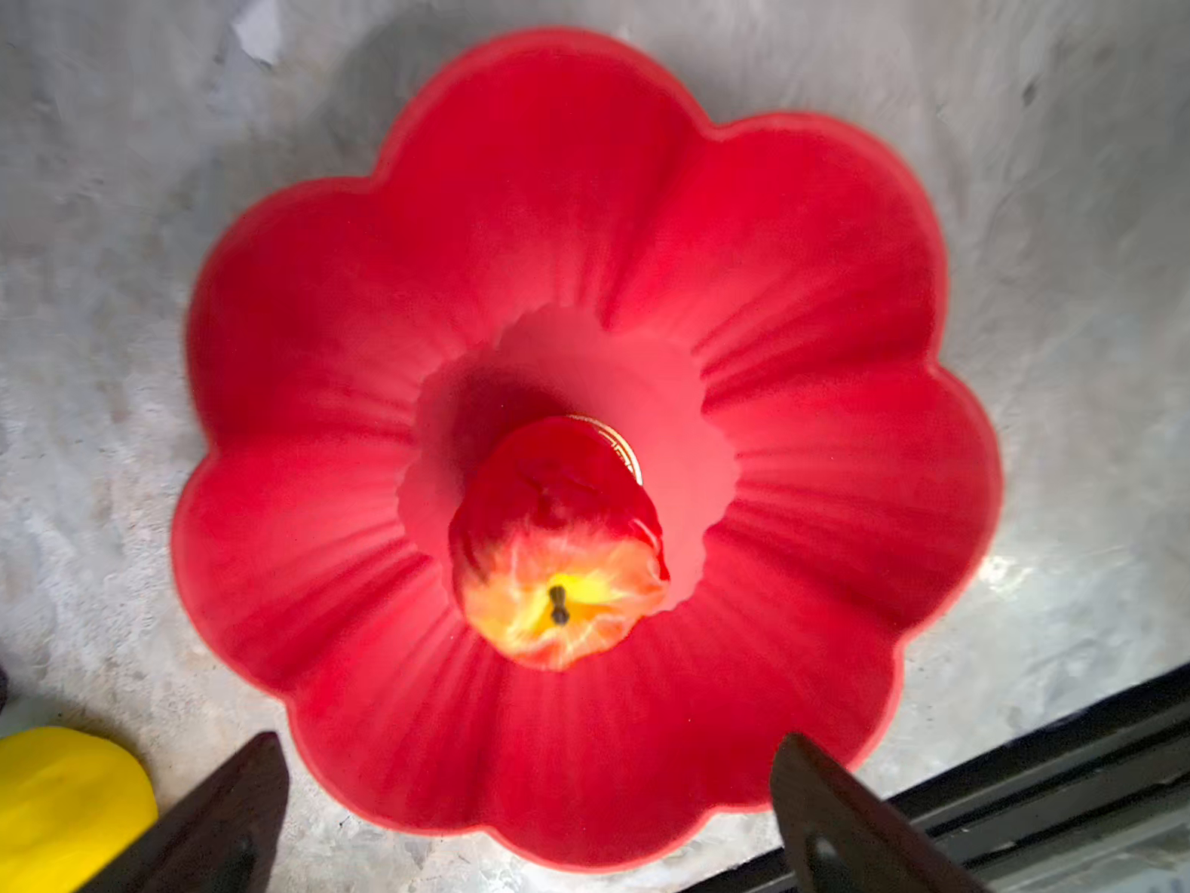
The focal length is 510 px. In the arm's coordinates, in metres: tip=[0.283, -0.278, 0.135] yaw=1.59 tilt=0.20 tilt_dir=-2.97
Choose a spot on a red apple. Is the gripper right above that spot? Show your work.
Red apple: at (557, 547)
Where the gripper would land: (528, 607)
Error right in the image ≈ 0.008 m
Error up in the image ≈ 0.018 m
Image right, in the arm's axes = (cos(yaw), sin(yaw)) = (cos(1.59), sin(1.59)) = (-0.019, 1.000)
Image up, in the arm's axes = (-sin(yaw), cos(yaw)) = (-1.000, -0.019)
Move = error right × image right + error up × image up = 0.008 × (-0.019, 1.000) + 0.018 × (-1.000, -0.019) = (-0.018, 0.008) m
Target = tip + move = (0.283, -0.278) + (-0.018, 0.008) = (0.265, -0.270) m
Distance to move = √((-0.018)² + 0.008²) = 0.01970 m
Lined up (within 0.02 m)? 0.01970 < 0.02, so yes
